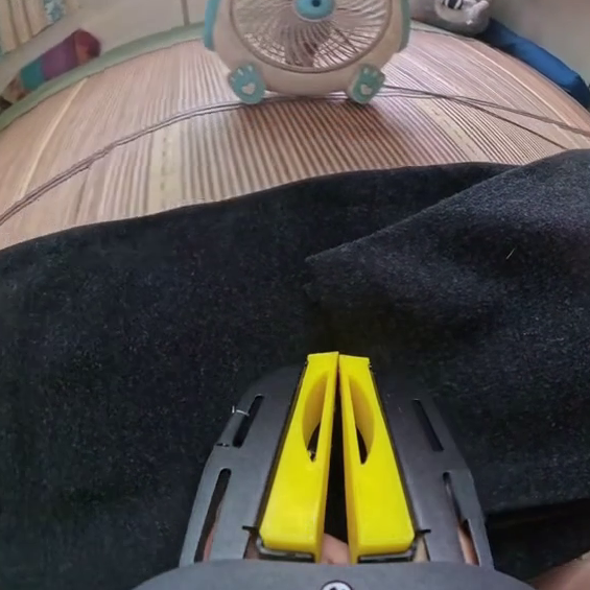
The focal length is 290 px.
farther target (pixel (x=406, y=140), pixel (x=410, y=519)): Pixel (x=406, y=140).
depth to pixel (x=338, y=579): 0.04 meters.
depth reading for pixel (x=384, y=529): 0.06 meters.
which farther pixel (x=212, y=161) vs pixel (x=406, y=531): Pixel (x=212, y=161).
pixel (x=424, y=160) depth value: 0.37 meters.
